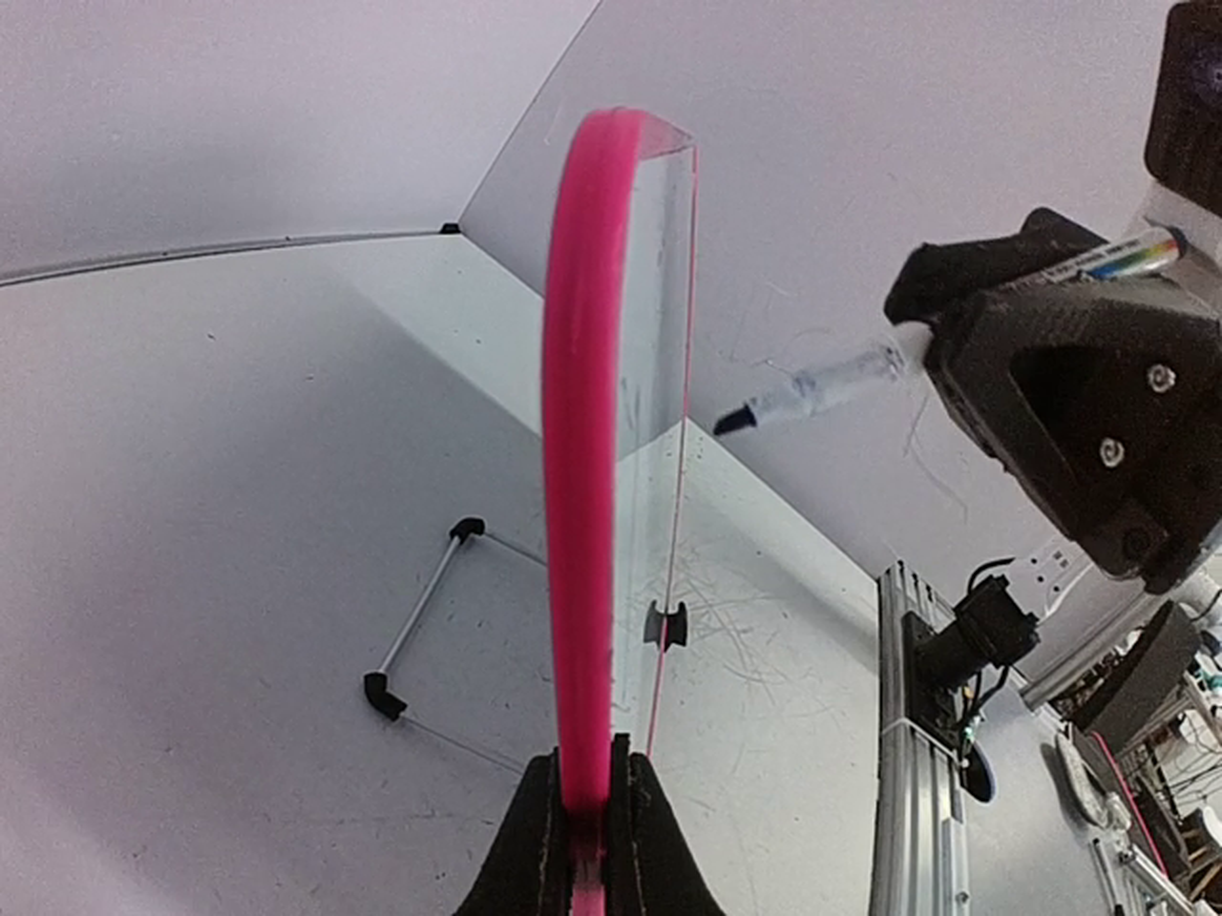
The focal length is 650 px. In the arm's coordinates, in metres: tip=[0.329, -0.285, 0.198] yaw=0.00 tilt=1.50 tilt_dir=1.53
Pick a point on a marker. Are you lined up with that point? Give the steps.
Marker: pixel (816, 390)
Going straight down, the gripper lands: below the picture
Error right in the picture ≈ 0.008 m
Error up in the picture ≈ 0.043 m
Picture right, in the arm's axes = (cos(yaw), sin(yaw)) = (cos(0.00), sin(0.00)) = (1.000, 0.000)
Picture up, in the arm's axes = (-sin(yaw), cos(yaw)) = (0.000, 1.000)
Move = error right * picture right + error up * picture up = 0.008 * (1.000, 0.000) + 0.043 * (0.000, 1.000) = (0.008, 0.043) m
Target = tip + move = (0.329, -0.285) + (0.008, 0.043) = (0.337, -0.242) m
Length of the move = sqrt(0.008^2 + 0.043^2) = 0.044 m
Lined up (within 0.02 m)? 0.044 >= 0.02, so no
